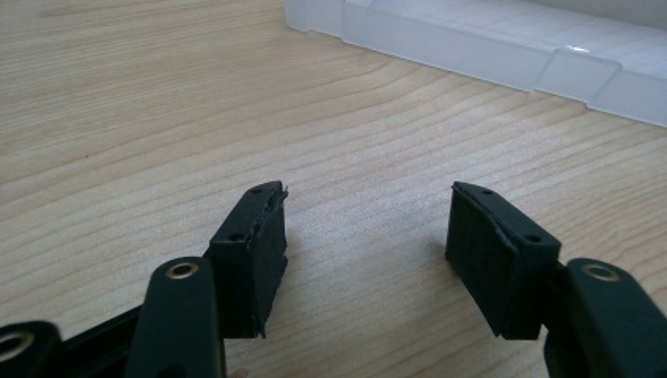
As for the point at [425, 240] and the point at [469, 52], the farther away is the point at [469, 52].
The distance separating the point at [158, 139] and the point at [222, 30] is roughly 2.7in.
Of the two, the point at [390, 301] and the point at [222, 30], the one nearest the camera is the point at [390, 301].
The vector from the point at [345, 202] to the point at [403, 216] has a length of 0.8in.
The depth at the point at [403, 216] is 4.6in.
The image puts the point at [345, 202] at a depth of 4.7in.
